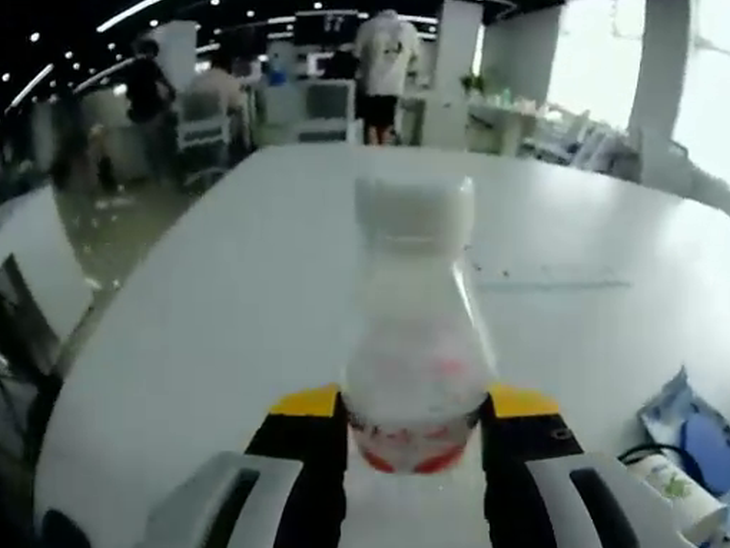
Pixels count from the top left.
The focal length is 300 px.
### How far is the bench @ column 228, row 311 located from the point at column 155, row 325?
Approx. 0.093 meters

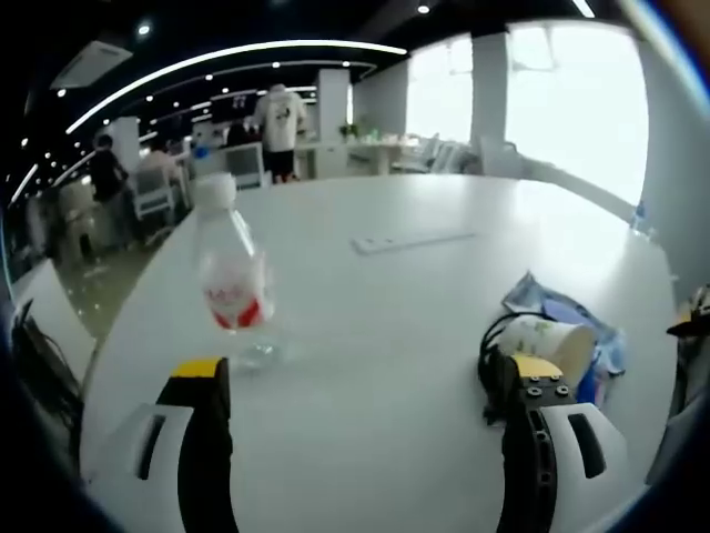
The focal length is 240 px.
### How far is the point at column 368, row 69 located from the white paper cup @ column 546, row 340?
Approx. 6.207 meters

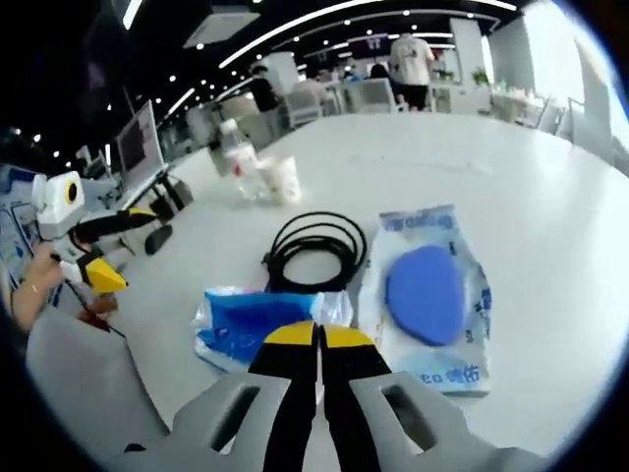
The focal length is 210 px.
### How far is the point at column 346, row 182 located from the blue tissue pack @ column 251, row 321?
Approx. 0.296 meters

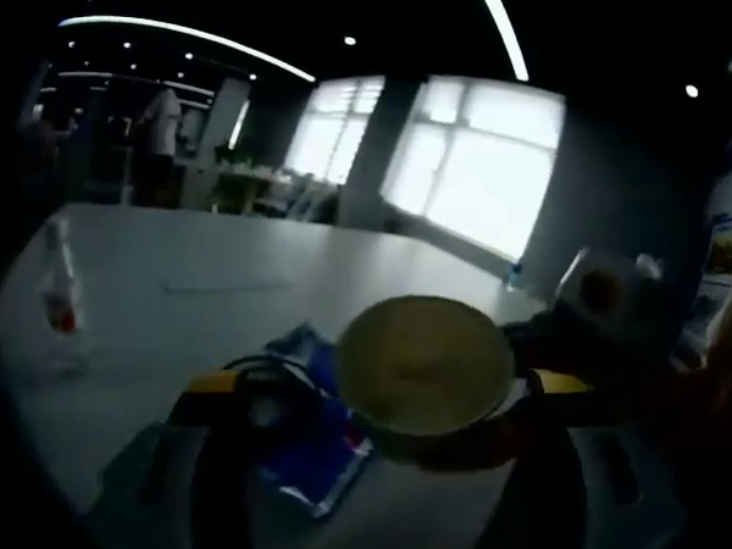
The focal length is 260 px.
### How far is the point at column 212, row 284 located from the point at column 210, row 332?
Approx. 0.152 meters

